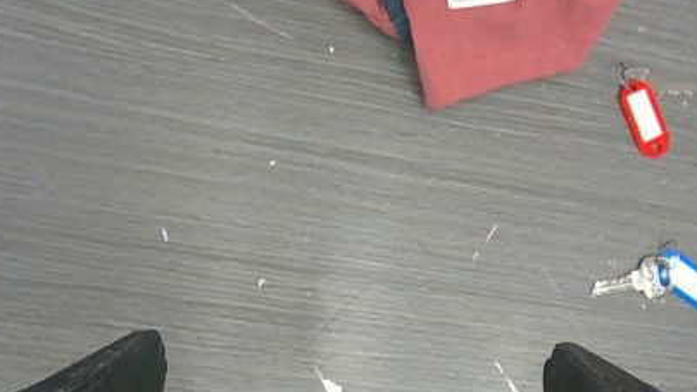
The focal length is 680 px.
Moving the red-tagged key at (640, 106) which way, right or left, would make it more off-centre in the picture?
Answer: right
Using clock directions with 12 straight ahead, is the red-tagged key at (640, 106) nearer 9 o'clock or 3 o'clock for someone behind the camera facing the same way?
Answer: 3 o'clock
